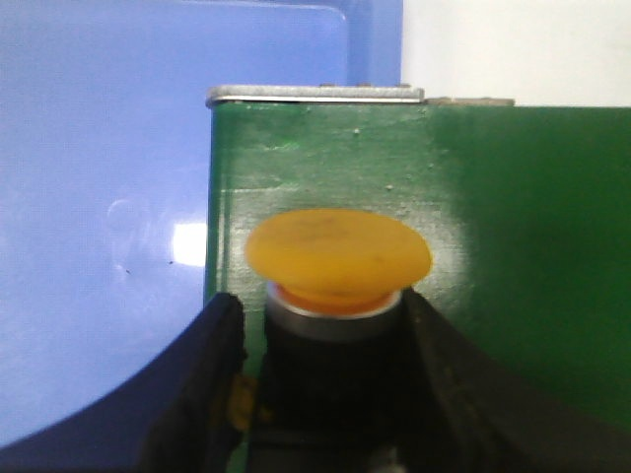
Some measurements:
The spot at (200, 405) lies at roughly 8.7 cm from the camera.
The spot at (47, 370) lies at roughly 24.0 cm from the camera.
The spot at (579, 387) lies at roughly 17.1 cm from the camera.
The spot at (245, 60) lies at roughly 25.0 cm from the camera.
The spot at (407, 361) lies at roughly 10.1 cm from the camera.
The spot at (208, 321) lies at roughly 10.7 cm from the camera.
